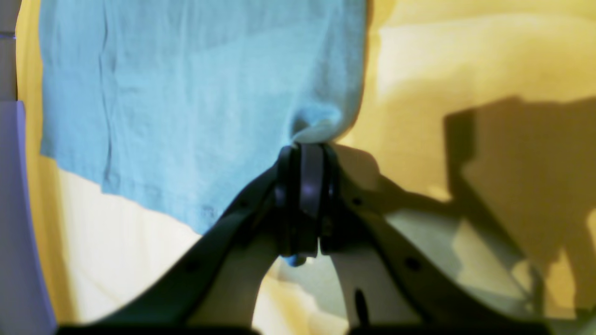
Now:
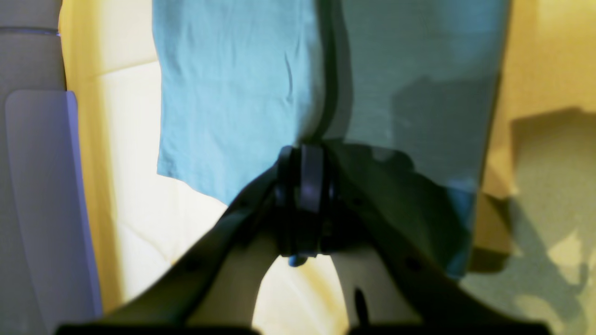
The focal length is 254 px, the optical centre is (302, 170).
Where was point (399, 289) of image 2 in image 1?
on the gripper
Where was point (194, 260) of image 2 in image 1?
on the gripper
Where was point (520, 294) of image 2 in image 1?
out of view
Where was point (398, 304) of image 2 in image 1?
on the gripper
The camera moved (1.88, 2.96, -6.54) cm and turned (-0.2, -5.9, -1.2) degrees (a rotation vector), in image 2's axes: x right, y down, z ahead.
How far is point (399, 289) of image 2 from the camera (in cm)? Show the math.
In image 1: it moves with the camera, so can't triangulate
Depth ≈ 5.6 cm
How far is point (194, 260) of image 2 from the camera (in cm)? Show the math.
In image 1: it moves with the camera, so can't triangulate
Depth ≈ 6.3 cm
